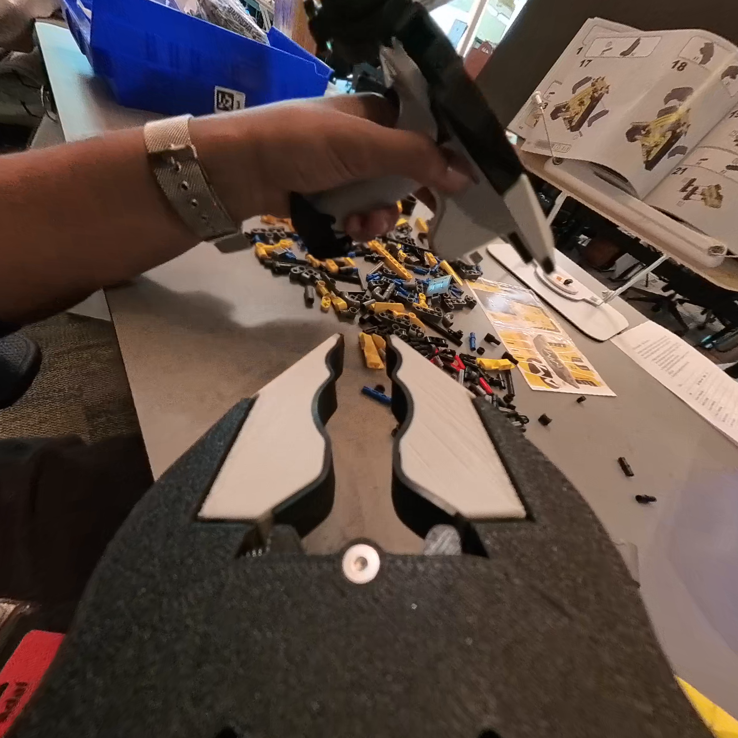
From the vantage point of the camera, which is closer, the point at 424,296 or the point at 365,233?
the point at 365,233

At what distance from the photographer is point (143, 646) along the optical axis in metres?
0.043

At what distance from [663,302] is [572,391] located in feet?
12.691

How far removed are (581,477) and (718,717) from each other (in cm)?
13.4

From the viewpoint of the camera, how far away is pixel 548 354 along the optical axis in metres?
0.352

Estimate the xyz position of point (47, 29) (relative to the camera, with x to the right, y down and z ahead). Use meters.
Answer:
(-0.464, -0.490, 0.447)

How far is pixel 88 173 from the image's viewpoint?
0.533 ft

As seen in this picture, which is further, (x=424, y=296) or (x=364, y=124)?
(x=424, y=296)

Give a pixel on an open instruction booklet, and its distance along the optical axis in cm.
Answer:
[639,108], 31.5 cm

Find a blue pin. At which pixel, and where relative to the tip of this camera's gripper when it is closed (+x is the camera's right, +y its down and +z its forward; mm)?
(375,393), offset (5, 32, 66)

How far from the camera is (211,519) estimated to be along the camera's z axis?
63 millimetres

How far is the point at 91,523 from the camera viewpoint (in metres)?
0.210

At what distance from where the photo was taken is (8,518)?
0.634 ft

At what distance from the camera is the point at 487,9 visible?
445.2 centimetres

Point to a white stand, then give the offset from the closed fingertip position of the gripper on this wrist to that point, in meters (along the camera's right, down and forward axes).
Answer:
(579, 303), offset (0.327, -0.087, 0.329)

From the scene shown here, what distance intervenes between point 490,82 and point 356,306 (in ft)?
1.282

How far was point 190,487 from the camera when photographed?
0.226ft

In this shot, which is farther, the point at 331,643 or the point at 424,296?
the point at 424,296

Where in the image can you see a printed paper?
(691, 379)

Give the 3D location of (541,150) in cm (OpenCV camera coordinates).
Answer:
(21.1, -26.8, 37.9)

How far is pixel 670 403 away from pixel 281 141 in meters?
0.496
